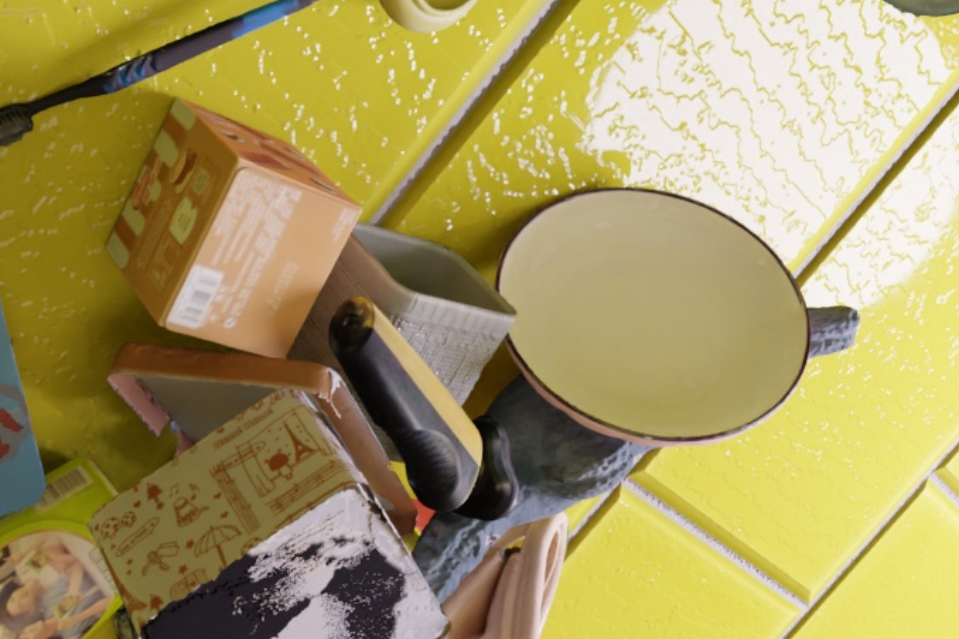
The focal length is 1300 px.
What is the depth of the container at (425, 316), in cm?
76.6
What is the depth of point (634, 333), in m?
0.773
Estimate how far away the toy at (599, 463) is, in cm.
83.9
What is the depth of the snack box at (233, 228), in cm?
67.2
